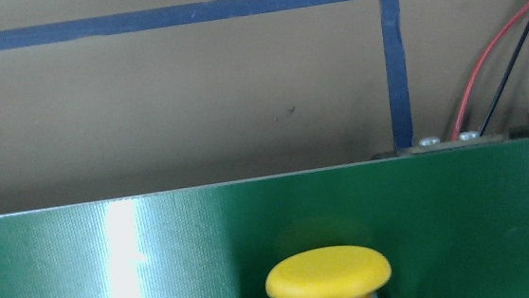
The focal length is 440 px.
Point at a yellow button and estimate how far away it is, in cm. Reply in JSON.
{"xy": [328, 280], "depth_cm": 14.0}
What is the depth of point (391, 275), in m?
0.161
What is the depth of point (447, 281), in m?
0.161
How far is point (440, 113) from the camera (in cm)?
22.7
